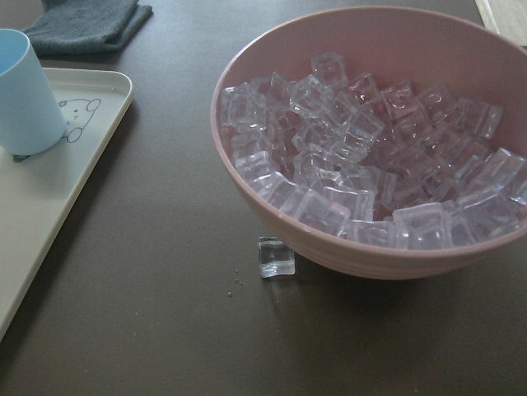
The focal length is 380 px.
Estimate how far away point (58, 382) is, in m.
0.232
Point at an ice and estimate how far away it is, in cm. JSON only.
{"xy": [275, 256], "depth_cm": 27.2}
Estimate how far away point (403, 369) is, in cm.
22.5
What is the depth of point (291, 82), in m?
0.281
